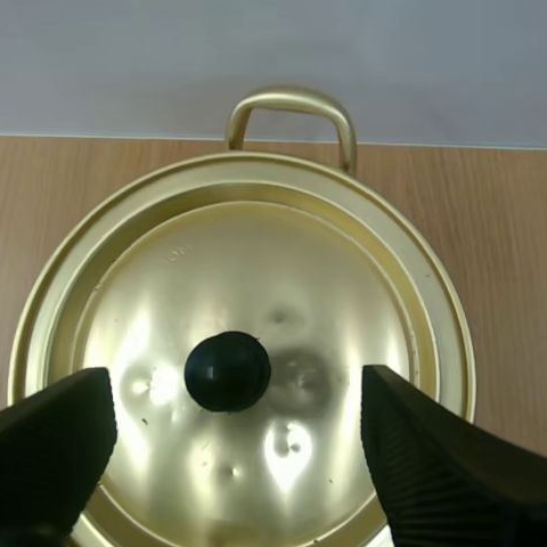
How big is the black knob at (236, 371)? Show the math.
Real size ≈ 2.9 cm
Edges: (185, 371), (270, 371)
Size in pixels = 270 − 185 = 85 px
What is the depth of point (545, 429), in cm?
22.3
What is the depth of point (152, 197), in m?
0.176
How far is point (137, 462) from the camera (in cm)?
15.9
